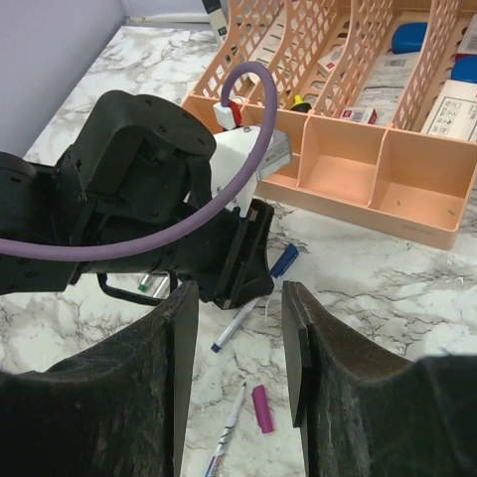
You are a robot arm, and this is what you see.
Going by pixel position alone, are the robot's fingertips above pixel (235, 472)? Yes.
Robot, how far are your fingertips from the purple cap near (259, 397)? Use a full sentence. The gap between the jaw tips and the purple cap near (259, 397) is about 25.6 centimetres.
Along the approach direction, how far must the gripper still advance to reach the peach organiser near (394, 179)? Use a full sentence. To be level with the peach organiser, the gripper must still advance 23.7 centimetres.
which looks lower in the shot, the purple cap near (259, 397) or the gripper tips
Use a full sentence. In the shot, the purple cap near (259, 397) appears lower than the gripper tips.
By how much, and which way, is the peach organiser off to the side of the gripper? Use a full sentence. The lateral shift required before the jaws line up with the peach organiser is 15.8 centimetres to the right.
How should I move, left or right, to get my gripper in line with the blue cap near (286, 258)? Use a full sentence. Measured against the claw, the blue cap near (286, 258) lies right.
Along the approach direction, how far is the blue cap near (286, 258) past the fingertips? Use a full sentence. The forward offset of the blue cap near (286, 258) from the gripper's fingertips along the approach axis is 17.2 centimetres.
